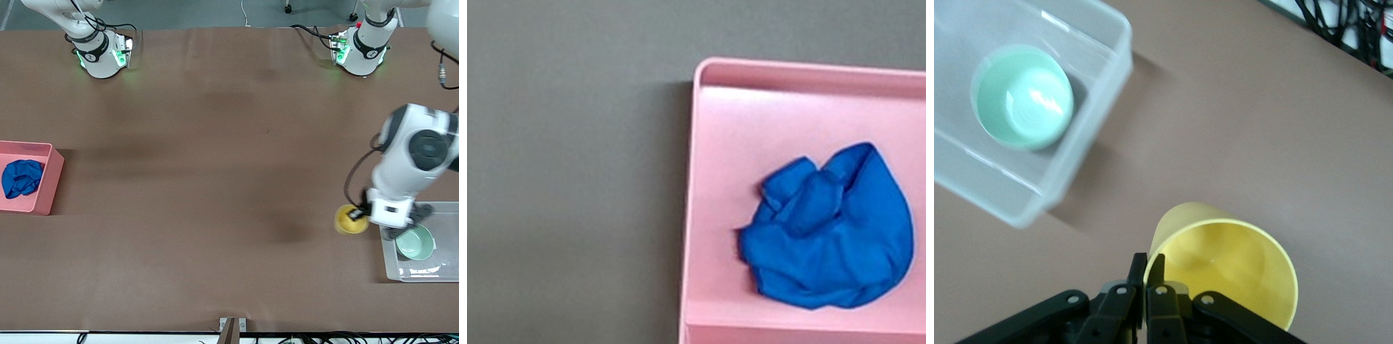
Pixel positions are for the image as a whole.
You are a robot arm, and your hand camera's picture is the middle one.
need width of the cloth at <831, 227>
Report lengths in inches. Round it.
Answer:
Around 6 in across.
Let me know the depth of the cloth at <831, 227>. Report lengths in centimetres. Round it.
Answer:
I'd estimate 61 cm.
